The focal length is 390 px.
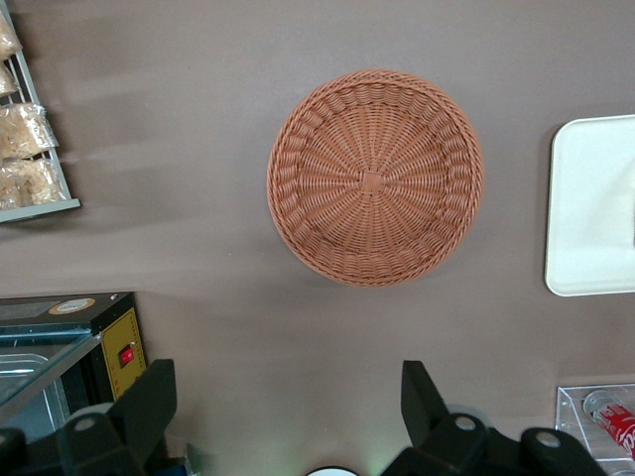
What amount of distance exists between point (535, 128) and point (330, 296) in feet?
1.286

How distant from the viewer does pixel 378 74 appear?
488 millimetres

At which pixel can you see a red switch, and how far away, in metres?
(126,356), 0.590 metres

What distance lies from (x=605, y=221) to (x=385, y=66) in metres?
0.403

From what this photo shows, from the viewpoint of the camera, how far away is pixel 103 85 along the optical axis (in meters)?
0.562

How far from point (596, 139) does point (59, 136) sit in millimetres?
795

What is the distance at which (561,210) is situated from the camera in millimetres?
574

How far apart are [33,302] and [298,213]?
1.483 feet

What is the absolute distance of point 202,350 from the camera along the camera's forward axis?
2.150 ft

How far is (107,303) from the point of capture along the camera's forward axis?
574 mm

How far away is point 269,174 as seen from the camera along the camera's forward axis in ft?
1.726

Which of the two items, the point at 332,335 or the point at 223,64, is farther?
the point at 332,335

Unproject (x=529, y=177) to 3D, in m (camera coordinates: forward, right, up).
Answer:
(0.567, 0.310, 0.098)

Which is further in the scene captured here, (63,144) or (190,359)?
(190,359)

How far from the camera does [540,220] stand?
22.86 inches

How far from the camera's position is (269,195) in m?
0.534

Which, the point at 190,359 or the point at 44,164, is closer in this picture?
the point at 44,164

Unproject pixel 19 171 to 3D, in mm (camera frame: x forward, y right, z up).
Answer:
(551, -433, 104)
